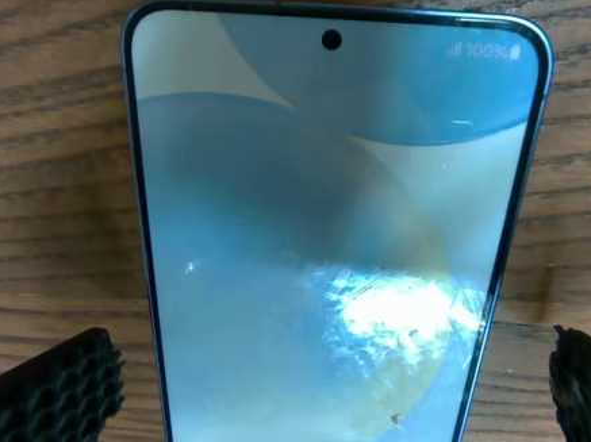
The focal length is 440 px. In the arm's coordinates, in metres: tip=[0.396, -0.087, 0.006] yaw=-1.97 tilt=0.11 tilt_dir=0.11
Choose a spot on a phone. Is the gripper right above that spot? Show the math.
Phone: pixel (336, 122)
Going straight down, the gripper lands at: (319, 343)
Gap right in the picture ≈ 0.002 m
Gap up in the picture ≈ 0.051 m
Picture right, in the arm's axes = (cos(yaw), sin(yaw)) = (cos(-1.97), sin(-1.97)) = (-0.389, -0.921)
Picture up, in the arm's axes = (-sin(yaw), cos(yaw)) = (0.921, -0.389)
Move = gap right × picture right + gap up × picture up = 0.002 × (-0.389, -0.921) + 0.051 × (0.921, -0.389) = (0.046, -0.022) m
Goal = tip + move = (0.396, -0.087) + (0.046, -0.022) = (0.442, -0.109) m
Distance to move = √(0.046² + (-0.022)²) = 0.051 m
Lined up (within 0.02 m)? 0.051 ≥ 0.02, so no
